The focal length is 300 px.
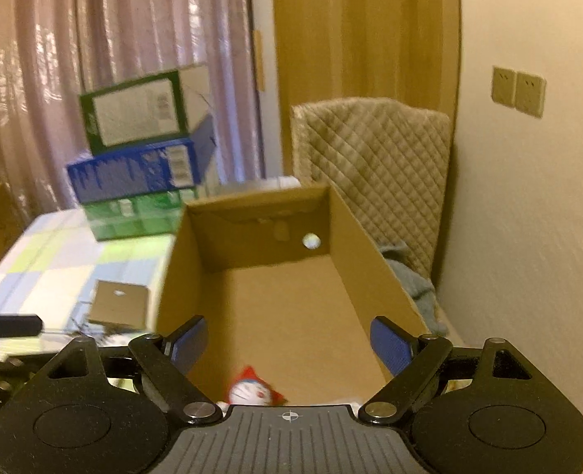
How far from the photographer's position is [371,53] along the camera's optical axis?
25.12 inches

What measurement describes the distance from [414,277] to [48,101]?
1.88 m

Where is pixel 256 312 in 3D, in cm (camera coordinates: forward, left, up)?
(41.7, 4.8, -10.3)

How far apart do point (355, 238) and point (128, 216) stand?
0.45 m

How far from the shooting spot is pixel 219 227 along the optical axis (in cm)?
44.4

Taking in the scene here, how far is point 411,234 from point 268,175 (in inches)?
37.47

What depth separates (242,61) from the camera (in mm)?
1304

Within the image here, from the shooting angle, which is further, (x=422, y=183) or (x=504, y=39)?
(x=422, y=183)

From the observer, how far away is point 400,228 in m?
0.81

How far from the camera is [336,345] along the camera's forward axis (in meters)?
0.36

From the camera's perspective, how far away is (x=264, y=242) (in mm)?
471

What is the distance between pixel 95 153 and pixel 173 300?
0.38 meters

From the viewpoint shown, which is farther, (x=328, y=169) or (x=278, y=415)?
(x=328, y=169)

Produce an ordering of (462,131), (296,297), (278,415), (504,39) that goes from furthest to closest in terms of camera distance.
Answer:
(462,131), (504,39), (296,297), (278,415)

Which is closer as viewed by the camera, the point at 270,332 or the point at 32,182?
the point at 270,332

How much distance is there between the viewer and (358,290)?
1.241 feet

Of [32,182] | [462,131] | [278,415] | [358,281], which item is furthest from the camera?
[32,182]

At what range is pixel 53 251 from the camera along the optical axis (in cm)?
56.8

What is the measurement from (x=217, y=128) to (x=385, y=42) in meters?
1.08

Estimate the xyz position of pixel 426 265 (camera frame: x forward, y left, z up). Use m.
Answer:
(0.877, -0.410, -0.085)

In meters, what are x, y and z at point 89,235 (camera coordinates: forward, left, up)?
(0.612, 0.470, 0.007)

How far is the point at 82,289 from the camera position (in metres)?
0.46

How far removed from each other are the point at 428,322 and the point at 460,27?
79.5cm
